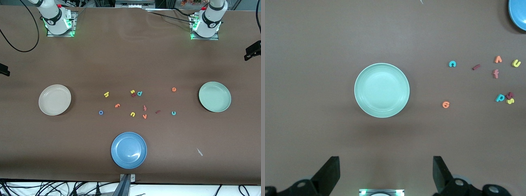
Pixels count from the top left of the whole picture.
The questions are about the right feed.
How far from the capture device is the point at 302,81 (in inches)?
22.47

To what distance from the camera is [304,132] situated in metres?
0.611

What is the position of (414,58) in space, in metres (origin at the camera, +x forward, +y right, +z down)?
(0.570, 0.065, -0.150)

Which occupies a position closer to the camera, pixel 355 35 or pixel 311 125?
pixel 355 35

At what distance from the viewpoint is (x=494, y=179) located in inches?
27.21

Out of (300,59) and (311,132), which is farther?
(311,132)

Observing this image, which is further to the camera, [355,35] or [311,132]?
[311,132]

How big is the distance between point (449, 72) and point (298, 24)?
55.0cm

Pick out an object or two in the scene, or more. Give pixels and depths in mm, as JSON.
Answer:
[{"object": "blue plate", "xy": [519, 14], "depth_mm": 544}]

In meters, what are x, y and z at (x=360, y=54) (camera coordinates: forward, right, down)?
(0.559, -0.130, -0.162)

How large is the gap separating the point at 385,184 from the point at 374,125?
27.3cm

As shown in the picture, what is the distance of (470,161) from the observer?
26.27 inches

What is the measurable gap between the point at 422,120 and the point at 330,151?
39.0 cm

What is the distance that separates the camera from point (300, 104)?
1.929 feet

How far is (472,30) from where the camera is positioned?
1.828ft

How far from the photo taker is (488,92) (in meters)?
0.608

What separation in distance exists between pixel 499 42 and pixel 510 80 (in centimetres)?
15.5

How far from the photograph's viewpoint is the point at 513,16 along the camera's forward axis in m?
0.537
